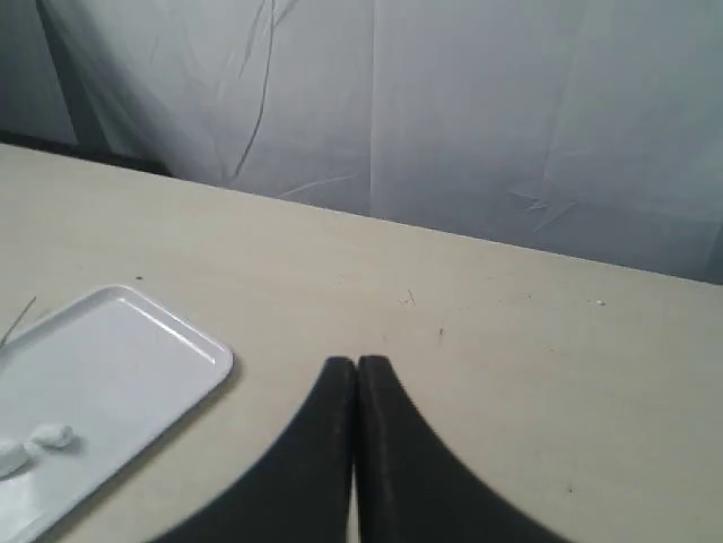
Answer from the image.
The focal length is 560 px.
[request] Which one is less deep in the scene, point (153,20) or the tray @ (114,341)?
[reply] tray @ (114,341)
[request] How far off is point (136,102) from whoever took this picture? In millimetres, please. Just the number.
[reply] 987
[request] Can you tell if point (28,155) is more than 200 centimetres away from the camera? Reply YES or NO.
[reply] NO
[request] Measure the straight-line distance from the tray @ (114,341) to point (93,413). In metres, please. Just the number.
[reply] 0.085
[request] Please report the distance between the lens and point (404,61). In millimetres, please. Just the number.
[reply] 755
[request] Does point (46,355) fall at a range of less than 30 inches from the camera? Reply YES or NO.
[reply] YES
